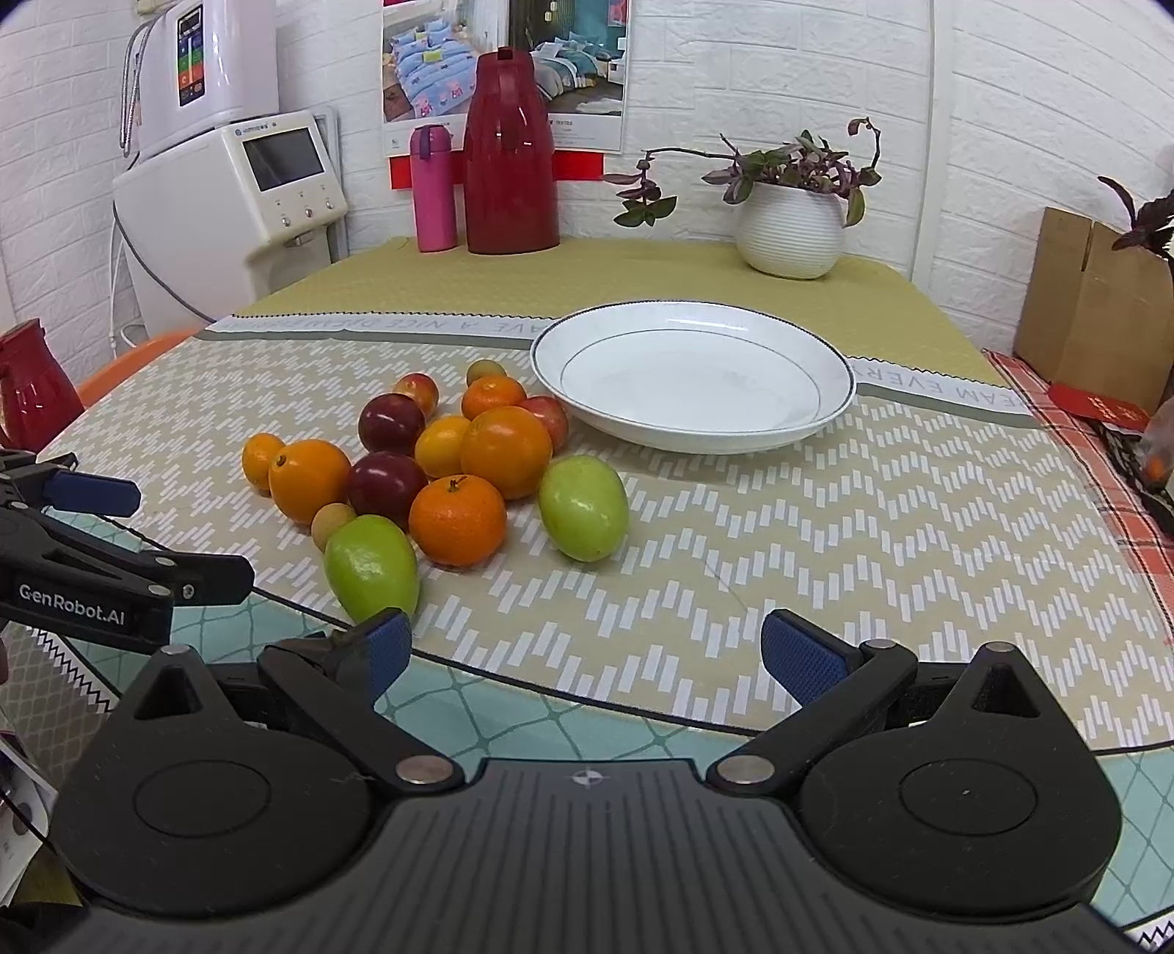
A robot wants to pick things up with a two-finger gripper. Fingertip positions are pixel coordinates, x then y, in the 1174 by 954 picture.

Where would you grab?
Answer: [[517, 531], [649, 527]]

